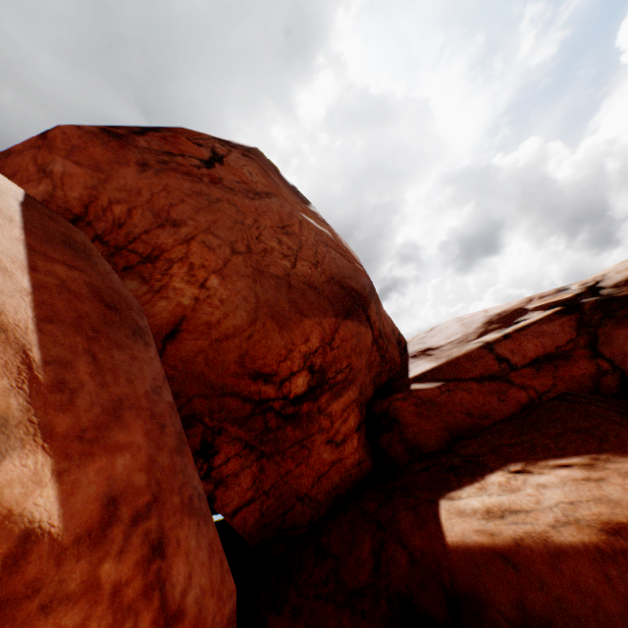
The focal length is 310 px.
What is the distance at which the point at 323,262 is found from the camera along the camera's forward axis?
30.0 feet

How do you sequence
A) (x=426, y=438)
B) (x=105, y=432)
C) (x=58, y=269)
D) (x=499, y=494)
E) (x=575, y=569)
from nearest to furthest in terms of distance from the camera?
(x=105, y=432) → (x=58, y=269) → (x=575, y=569) → (x=499, y=494) → (x=426, y=438)

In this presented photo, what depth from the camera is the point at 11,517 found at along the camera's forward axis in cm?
156

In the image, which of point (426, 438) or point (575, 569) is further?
point (426, 438)

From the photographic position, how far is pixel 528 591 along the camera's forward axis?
4676 mm

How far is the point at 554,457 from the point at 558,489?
93 centimetres

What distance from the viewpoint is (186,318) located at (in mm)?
6242

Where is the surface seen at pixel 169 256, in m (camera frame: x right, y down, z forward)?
(-2.86, -1.13, 6.21)

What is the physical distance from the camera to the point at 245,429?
696cm

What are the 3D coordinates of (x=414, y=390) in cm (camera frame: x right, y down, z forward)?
(294, 222, 917)

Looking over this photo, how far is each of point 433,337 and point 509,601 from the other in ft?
28.8

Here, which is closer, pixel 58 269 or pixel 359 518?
pixel 58 269

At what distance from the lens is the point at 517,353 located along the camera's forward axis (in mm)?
9406

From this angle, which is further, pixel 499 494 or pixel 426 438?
pixel 426 438

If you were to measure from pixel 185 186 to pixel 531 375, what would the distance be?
10353mm

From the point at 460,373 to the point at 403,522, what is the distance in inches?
195

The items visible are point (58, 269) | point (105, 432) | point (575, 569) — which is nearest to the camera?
point (105, 432)

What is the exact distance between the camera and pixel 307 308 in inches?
308

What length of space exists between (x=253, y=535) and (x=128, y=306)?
584 centimetres

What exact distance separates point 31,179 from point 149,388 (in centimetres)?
567

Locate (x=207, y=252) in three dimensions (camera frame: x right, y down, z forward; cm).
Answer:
(-220, -127, 650)

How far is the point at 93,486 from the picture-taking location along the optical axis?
82.8 inches

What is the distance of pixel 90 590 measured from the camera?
5.93 feet
